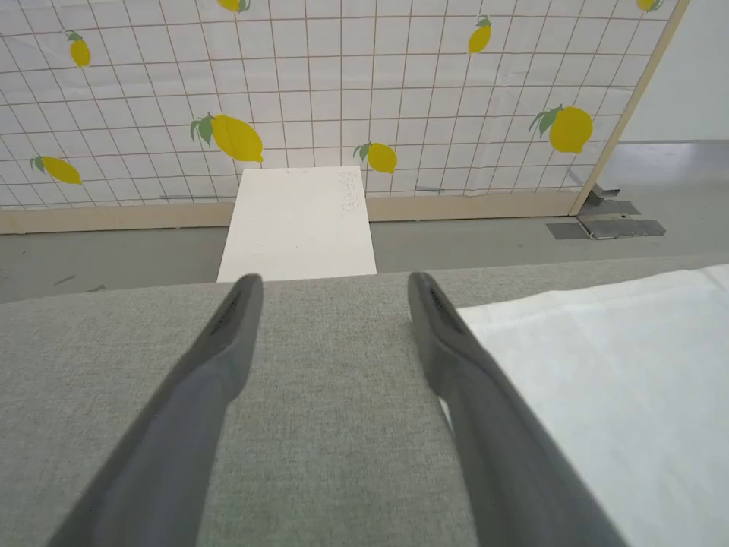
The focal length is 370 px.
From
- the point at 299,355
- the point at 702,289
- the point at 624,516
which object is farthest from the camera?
the point at 702,289

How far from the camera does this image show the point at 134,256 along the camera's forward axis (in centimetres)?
72.6

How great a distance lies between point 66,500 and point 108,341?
81mm

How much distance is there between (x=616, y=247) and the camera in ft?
2.66

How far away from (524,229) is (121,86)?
80.8 cm

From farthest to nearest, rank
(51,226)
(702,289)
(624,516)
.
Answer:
1. (51,226)
2. (702,289)
3. (624,516)

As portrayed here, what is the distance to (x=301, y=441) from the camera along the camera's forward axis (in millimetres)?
160

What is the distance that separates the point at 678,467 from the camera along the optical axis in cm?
16.0

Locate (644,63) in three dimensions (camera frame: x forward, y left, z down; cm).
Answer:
(62.7, -45.3, -34.1)

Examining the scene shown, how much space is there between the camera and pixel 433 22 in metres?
0.55

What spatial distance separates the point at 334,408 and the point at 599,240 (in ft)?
2.71

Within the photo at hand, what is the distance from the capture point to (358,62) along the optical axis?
0.57 m

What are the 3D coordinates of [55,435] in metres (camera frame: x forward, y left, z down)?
(0.153, 0.140, 0.074)

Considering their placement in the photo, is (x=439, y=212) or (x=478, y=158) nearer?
(x=478, y=158)

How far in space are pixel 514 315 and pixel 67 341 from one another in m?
0.25

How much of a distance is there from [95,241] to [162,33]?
1.564ft

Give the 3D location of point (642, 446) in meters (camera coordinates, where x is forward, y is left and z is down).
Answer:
(0.166, -0.115, 0.072)

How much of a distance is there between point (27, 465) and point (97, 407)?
3.4cm

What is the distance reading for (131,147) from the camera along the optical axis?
0.62 m

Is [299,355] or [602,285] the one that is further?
[602,285]

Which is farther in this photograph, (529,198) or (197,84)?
(529,198)

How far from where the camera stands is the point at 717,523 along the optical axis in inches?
5.77

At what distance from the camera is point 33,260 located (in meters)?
0.70
